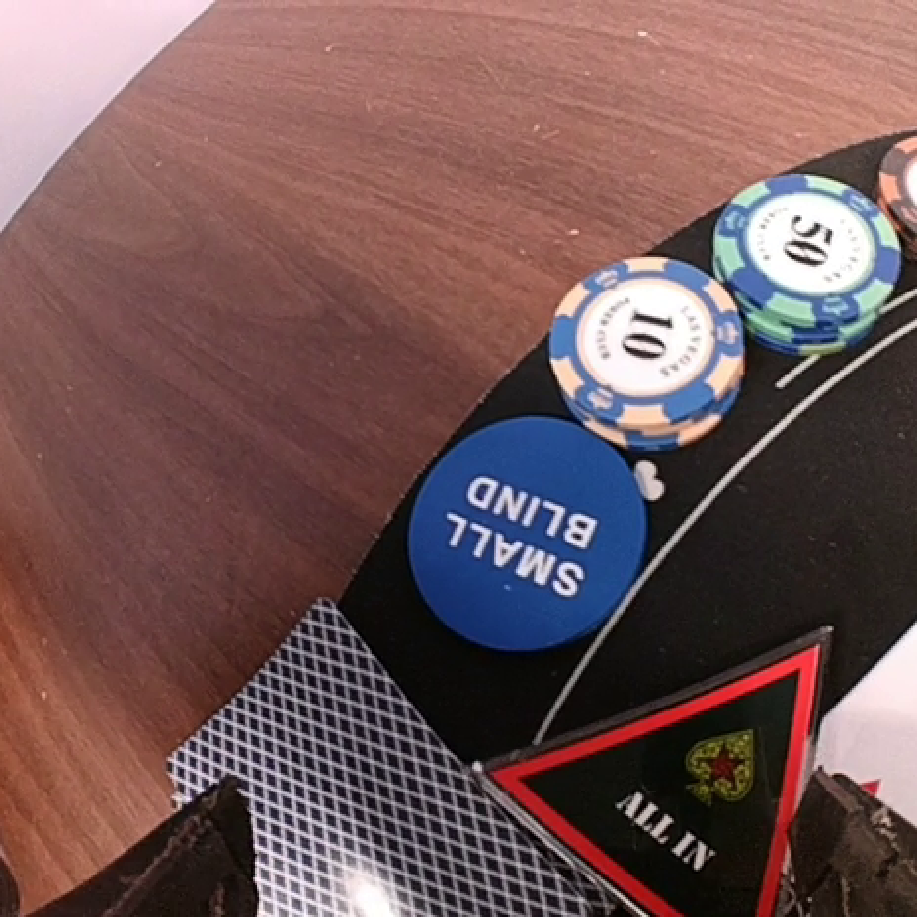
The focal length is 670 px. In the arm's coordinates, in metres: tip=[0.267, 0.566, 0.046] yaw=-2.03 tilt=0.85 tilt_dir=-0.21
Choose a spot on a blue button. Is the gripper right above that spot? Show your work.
Blue button: pixel (530, 514)
Spot straight below the gripper: (552, 818)
Error right in the image ≈ -0.004 m
Error up in the image ≈ 0.058 m
Image right, in the arm's axes = (cos(yaw), sin(yaw)) = (cos(-2.03), sin(-2.03)) = (-0.443, -0.896)
Image up, in the arm's axes = (-sin(yaw), cos(yaw)) = (0.896, -0.443)
Move = error right · image right + error up · image up = -0.004 · (-0.443, -0.896) + 0.058 · (0.896, -0.443) = (0.054, -0.022) m
New position = tip + move = (0.267, 0.566) + (0.054, -0.022) = (0.321, 0.544) m
Distance to move = √(0.054² + (-0.022)²) = 0.058 m
Lined up (within 0.02 m)? 0.058 ≥ 0.02, so no
